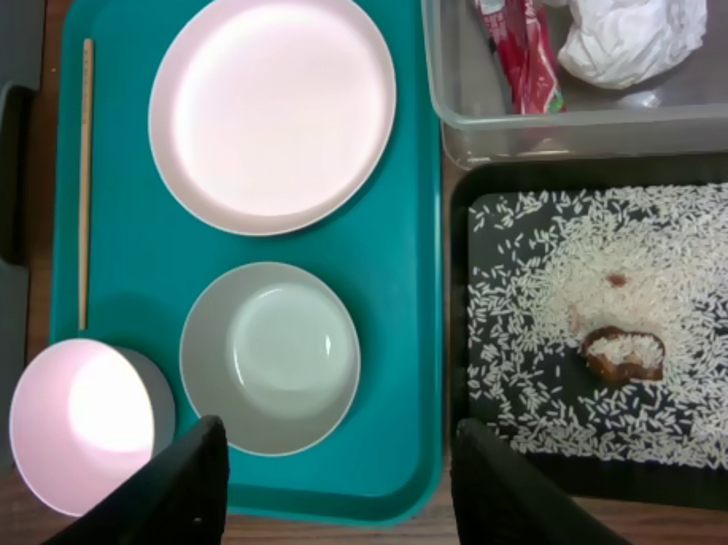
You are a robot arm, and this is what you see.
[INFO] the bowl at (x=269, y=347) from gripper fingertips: 27.9 cm
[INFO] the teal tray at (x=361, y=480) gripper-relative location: right 1.5 cm, then down 21.1 cm, then forward 18.3 cm
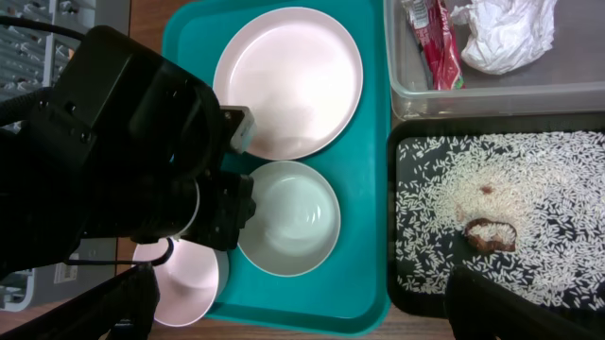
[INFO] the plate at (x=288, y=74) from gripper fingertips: 32.4 cm
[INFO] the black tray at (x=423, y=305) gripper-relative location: right 12.6 cm, then down 18.8 cm, then forward 15.8 cm
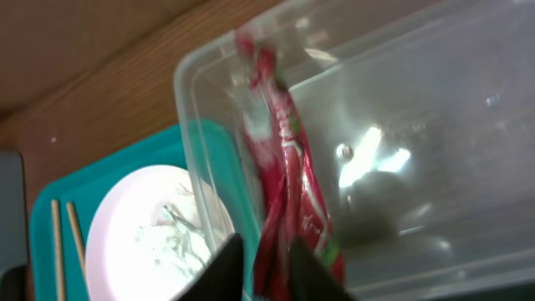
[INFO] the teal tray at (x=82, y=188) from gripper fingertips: 34.9 cm
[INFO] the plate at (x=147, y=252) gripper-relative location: left 13.1 cm, then down 15.6 cm, then forward 15.2 cm
